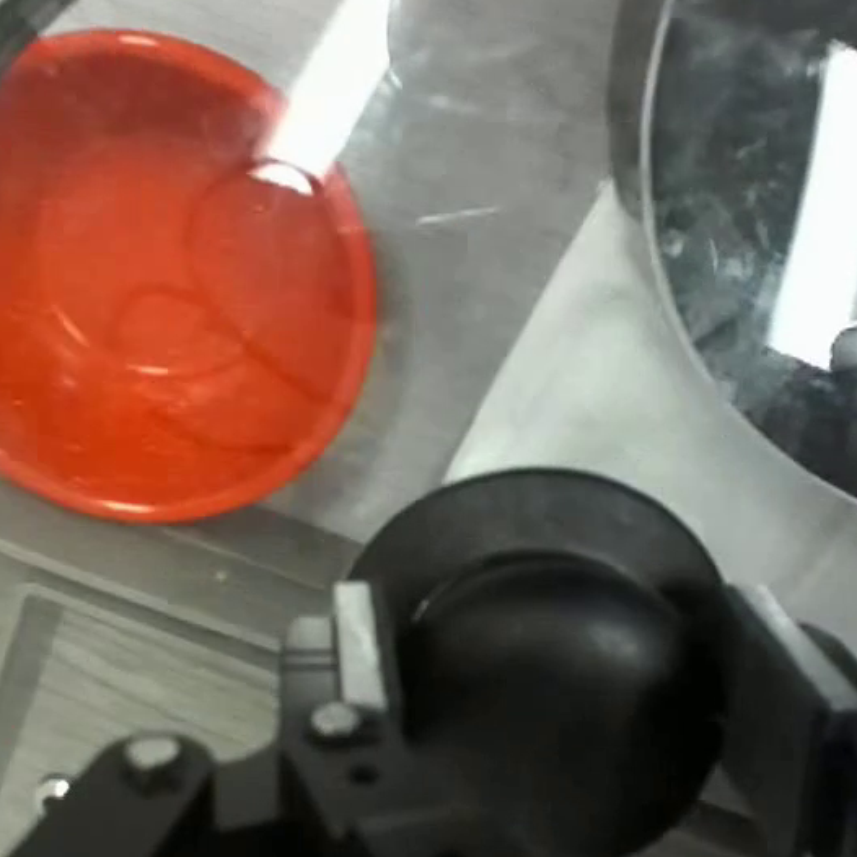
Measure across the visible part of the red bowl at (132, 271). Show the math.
Actual span ≈ 15.7 cm
Edges: (18, 481), (273, 91)
Span in pixels = √((273 − 18)² + (481 − 91)²) = 466 px
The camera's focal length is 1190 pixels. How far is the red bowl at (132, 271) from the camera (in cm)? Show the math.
Distance = focal length × actual span / span in pixels = 1190 × 15.7 / 466 = 40.1 cm
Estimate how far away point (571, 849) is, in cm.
15.8
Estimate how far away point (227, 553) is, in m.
0.440
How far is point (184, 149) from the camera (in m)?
0.409
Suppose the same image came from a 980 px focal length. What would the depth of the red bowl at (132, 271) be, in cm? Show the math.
Distance = focal length × actual span / span in pixels = 980 × 15.7 / 466 = 33.0 cm
